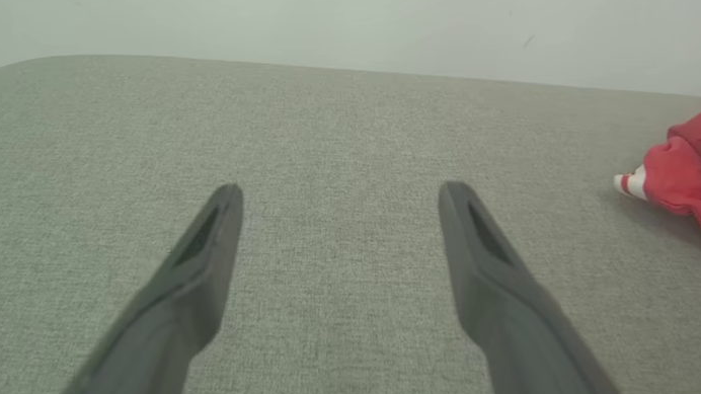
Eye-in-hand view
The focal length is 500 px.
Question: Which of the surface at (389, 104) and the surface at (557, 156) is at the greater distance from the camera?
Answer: The surface at (389, 104)

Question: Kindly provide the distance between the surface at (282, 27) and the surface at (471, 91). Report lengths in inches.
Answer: 11.2 inches

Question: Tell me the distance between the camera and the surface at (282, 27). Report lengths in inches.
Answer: 23.8 inches

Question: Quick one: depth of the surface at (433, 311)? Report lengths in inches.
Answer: 8.8 inches

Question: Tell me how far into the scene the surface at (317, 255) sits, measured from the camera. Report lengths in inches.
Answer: 9.6 inches

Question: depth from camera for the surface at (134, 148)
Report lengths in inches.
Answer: 12.2 inches

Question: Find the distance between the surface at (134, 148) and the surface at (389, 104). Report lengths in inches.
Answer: 7.6 inches

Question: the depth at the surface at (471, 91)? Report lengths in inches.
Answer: 17.0 inches

